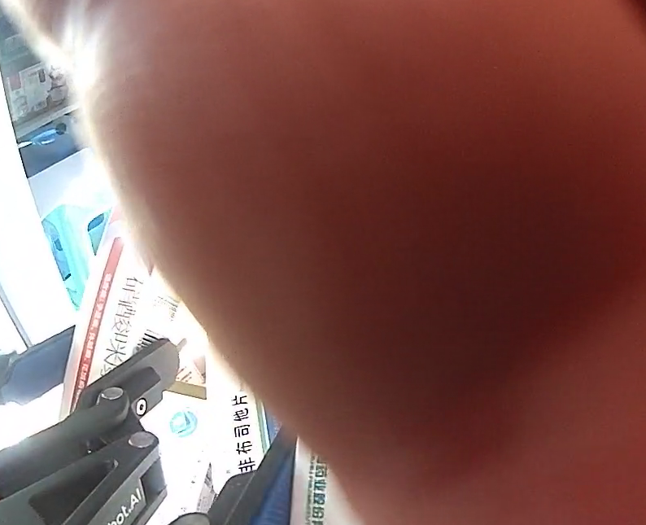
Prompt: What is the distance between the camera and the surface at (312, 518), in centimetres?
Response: about 9.5 centimetres

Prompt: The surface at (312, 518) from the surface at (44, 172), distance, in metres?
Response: about 1.338 metres

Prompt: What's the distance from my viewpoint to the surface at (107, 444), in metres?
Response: about 0.161 metres

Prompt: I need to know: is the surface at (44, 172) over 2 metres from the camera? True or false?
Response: false

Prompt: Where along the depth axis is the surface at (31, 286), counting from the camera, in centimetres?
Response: about 92.4 centimetres

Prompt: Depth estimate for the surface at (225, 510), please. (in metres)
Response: about 0.086 metres

